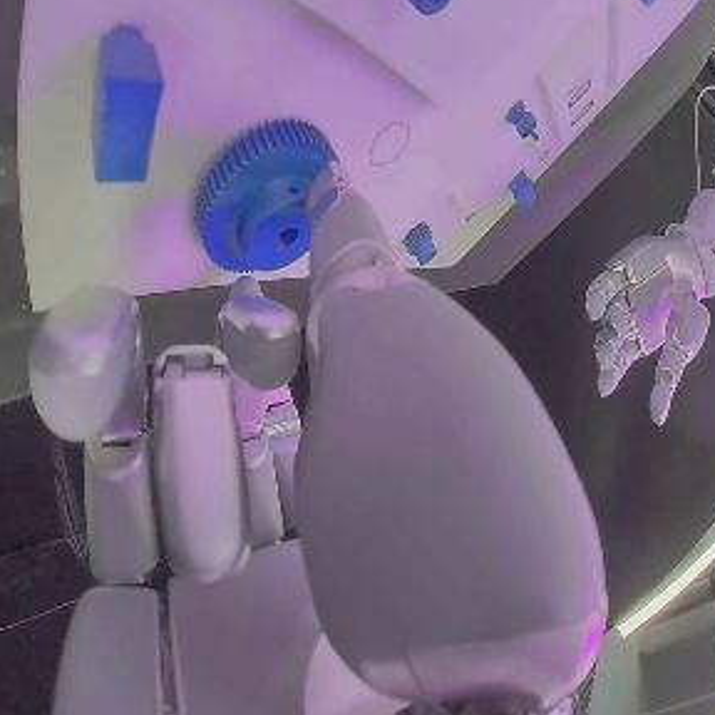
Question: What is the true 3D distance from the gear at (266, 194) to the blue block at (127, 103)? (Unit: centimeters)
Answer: about 6.2 centimeters

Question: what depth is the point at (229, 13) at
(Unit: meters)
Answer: about 0.064 meters

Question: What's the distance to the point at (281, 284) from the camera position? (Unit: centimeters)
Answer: about 20.0 centimeters

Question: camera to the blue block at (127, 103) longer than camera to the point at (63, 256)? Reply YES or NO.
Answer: NO

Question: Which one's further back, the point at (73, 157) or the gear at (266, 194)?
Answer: the gear at (266, 194)

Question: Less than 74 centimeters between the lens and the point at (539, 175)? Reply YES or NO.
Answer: YES

